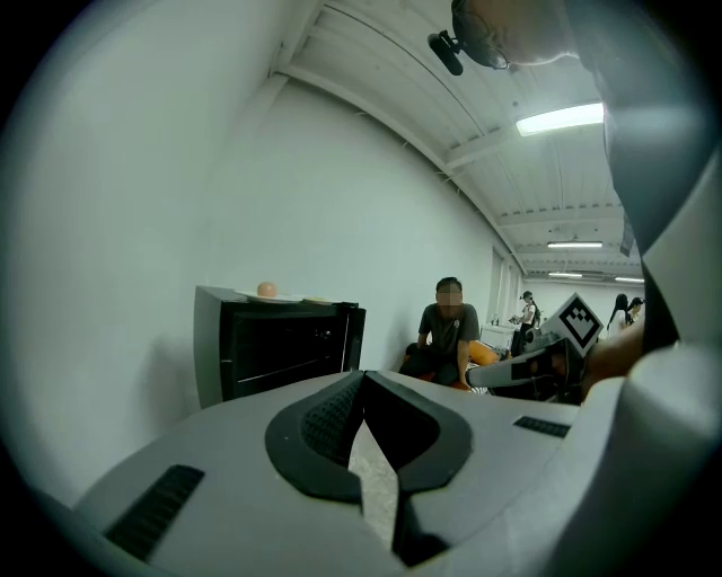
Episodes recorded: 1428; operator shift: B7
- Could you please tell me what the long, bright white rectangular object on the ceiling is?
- A ceiling light
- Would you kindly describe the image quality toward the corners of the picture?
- The corners are dark, with strong vignetting and wide-angle distortion.
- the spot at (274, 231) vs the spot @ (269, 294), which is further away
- The spot at (274, 231).
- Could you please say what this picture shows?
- A wide-angle view from a gripper in a white-walled room shows a dark open-fronted appliance with a small round object on top, a seated man, and other people nearby.
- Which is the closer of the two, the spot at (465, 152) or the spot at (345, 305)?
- The spot at (345, 305).
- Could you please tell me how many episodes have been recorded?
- 1428 episodes
